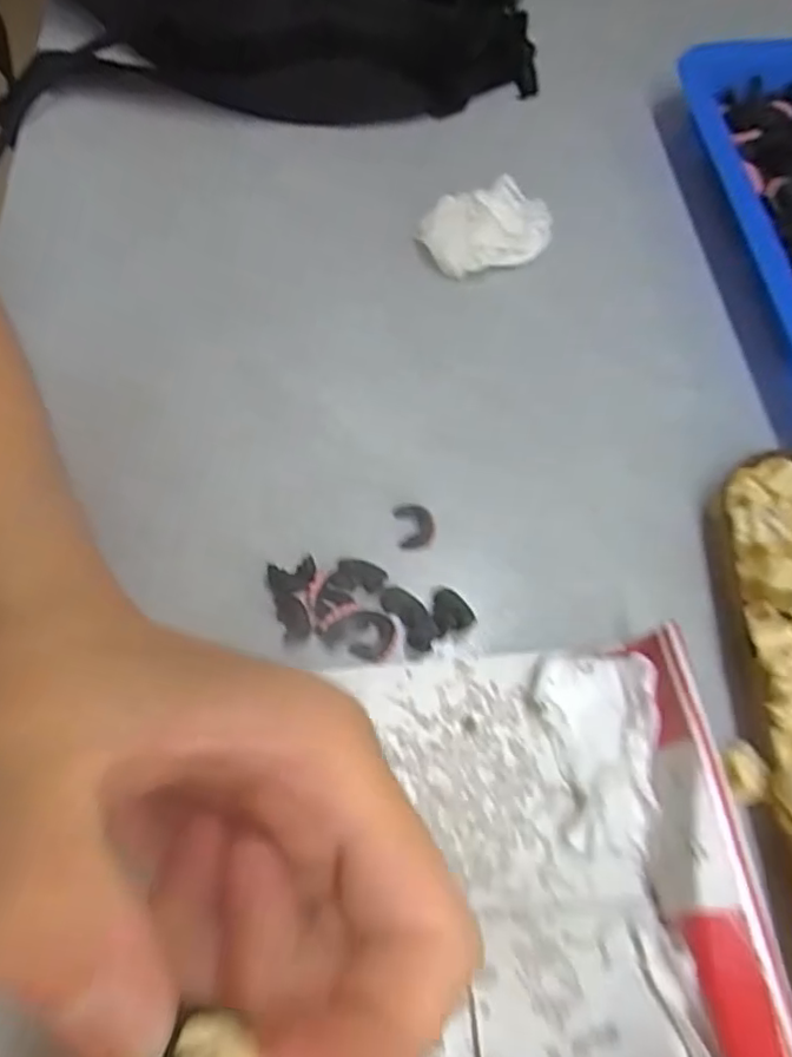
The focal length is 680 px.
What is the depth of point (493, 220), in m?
0.27
